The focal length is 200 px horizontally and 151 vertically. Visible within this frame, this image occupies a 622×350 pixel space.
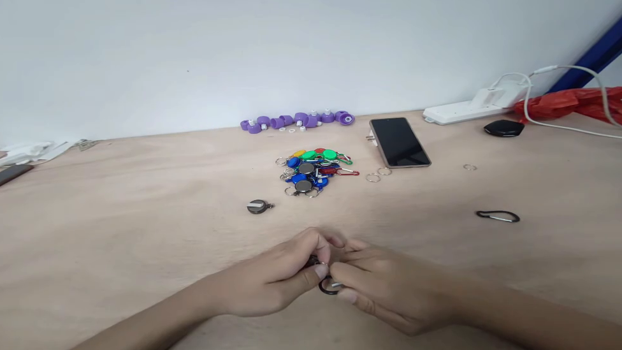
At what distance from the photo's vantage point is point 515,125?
45.9 cm

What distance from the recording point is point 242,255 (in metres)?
0.273

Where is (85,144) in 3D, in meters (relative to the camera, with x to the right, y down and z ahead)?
(-0.749, -0.131, 0.564)

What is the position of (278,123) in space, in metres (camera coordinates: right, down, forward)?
(-0.091, -0.192, 0.537)

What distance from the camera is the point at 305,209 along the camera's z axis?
332mm

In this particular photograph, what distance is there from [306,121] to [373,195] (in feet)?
1.033

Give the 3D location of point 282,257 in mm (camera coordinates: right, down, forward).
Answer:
(-29, 106, 197)

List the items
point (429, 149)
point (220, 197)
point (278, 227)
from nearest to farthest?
point (278, 227)
point (220, 197)
point (429, 149)

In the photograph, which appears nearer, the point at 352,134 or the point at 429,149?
the point at 429,149

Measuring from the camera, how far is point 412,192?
35.0 centimetres

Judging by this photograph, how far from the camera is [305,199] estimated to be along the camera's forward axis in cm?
34.8

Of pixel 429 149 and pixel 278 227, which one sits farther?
pixel 429 149

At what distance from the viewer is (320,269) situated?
0.209 meters

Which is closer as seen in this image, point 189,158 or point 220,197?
point 220,197

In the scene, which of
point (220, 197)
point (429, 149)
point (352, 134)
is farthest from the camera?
point (352, 134)

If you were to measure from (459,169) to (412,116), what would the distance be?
10.64 inches

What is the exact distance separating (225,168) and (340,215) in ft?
0.905

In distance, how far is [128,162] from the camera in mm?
463

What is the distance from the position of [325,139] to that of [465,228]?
333 millimetres

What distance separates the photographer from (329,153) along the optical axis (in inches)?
16.42

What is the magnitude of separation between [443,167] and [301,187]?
10.41 inches

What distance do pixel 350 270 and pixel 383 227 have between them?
0.409 ft

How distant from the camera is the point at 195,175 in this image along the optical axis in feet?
1.334
